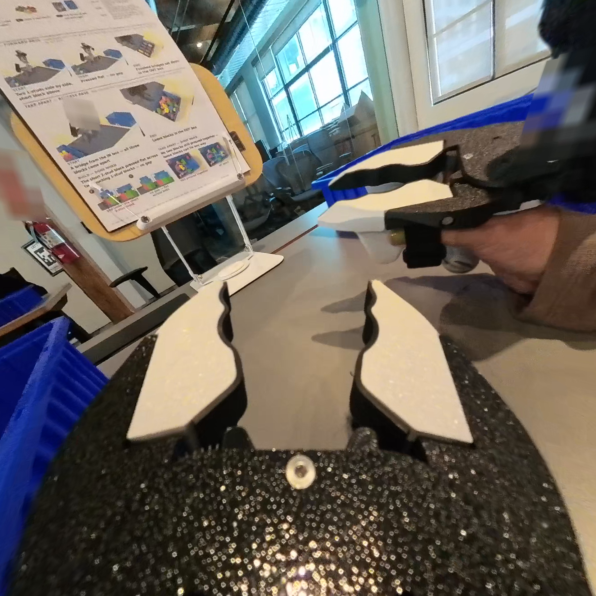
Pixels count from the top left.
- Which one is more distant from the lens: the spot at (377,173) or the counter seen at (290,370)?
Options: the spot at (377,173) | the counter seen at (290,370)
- the counter seen at (290,370)
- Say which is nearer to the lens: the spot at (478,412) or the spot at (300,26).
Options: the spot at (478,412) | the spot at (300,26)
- the spot at (478,412)
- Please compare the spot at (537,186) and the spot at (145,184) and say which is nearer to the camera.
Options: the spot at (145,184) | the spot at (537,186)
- the spot at (537,186)
